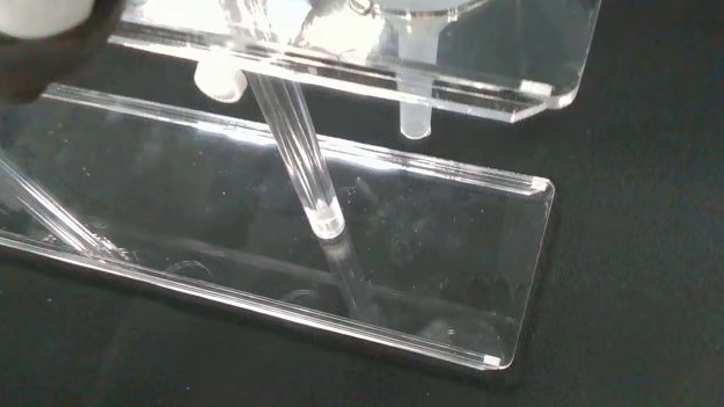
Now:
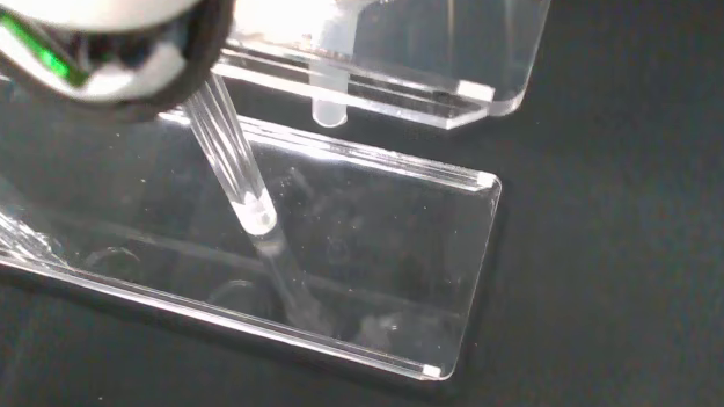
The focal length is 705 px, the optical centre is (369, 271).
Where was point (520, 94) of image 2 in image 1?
[574, 90]
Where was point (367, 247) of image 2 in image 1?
[428, 249]
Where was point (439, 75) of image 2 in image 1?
[505, 77]
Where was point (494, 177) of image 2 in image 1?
[547, 181]
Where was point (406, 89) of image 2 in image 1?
[476, 90]
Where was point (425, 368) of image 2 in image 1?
[486, 358]
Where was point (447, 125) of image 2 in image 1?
[511, 119]
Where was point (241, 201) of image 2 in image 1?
[314, 207]
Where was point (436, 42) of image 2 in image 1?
[501, 49]
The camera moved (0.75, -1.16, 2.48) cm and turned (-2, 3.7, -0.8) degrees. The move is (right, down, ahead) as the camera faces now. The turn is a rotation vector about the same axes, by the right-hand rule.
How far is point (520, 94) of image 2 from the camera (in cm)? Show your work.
Match in image 1: (574, 90)
Lens distortion: small
Without the rotation = (574, 90) rotated by (2, -3.7, 0.8) degrees = (530, 69)
Disparity in y = 69 − 94 = -25 px
Pixels from centre = 69 − 271 = -202 px
Depth = (focal length × move down − pixels from centre × move ahead) / disparity = (705 × (-1.16) − (-202) × 2.48) / (-25) = (-817.8 − (-500.96)) / (-25) = -316.84 / (-25) = 12.7 cm
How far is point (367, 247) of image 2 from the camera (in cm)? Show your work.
Match in image 1: (428, 249)
Lens distortion: small
Without the rotation = (428, 249) rotated by (2, -3.7, 0.8) degrees = (383, 225)
Disparity in y = 225 − 247 = -22 px
Pixels from centre = 225 − 271 = -46 px
Depth = (focal length × move down − pixels from centre × move ahead) / disparity = (705 × (-1.16) − (-46) × 2.48) / (-22) = (-817.8 − (-114.08)) / (-22) = -703.72 / (-22) = 32.0 cm
